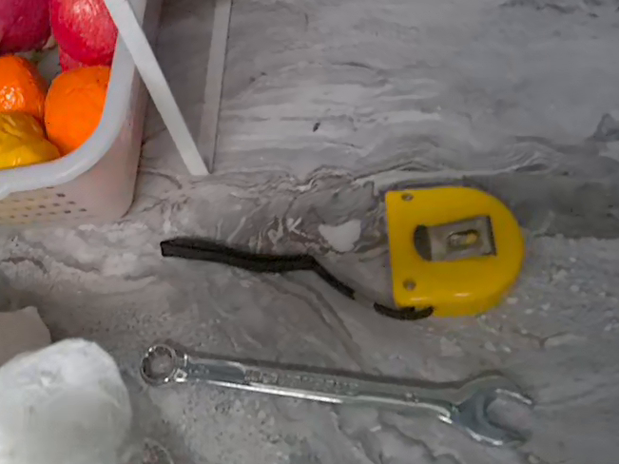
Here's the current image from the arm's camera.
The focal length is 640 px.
The spot at pixel (x=182, y=241) from the spot at pixel (x=104, y=329), distance, in inches? Roughly is fine. Say it as you would aloud.
=> three inches
i need the depth for the spot at pixel (x=551, y=222)
Use inches. Roughly is fine. Say it as you would aloud.
=> fourteen inches
Compute the depth of the spot at pixel (x=487, y=413) in camera coordinates. Use inches. Roughly is fine. Say it as you would aloud.
=> thirteen inches
depth of the spot at pixel (x=301, y=121)
Use inches. Roughly is fine. Say it as you would aloud.
=> sixteen inches
What distance separates the spot at pixel (x=301, y=121) from the spot at pixel (x=487, y=413), in inches? Roughly is fine. Say it as you would aloud.
=> seven inches
If you stretched a string from the spot at pixel (x=551, y=222) straight to the spot at pixel (x=363, y=376), how long would it be, in inches? Roughly is fine. Say it as you would aloud.
=> four inches
What is the depth value of the spot at pixel (x=104, y=329), in inches? Roughly is fine. Say it as you would aloud.
=> fourteen inches
Estimate the camera's range to the spot at pixel (x=596, y=286). Use inches. Roughly is fine. Say it as you would aloud.
=> fourteen inches
